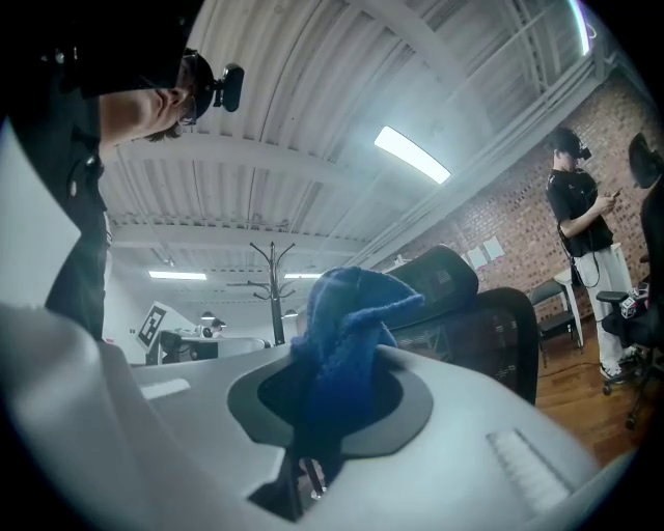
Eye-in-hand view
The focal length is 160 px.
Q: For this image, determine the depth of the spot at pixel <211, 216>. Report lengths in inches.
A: About 81.0 inches.
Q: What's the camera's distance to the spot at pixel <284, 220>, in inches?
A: 102.5 inches.
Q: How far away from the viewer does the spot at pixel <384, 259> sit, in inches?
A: The camera is 137.9 inches from the spot at pixel <384, 259>.
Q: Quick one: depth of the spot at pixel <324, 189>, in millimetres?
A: That's 2175 millimetres.
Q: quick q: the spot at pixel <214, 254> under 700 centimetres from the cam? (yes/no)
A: Yes.
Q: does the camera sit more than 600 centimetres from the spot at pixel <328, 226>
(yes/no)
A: No.
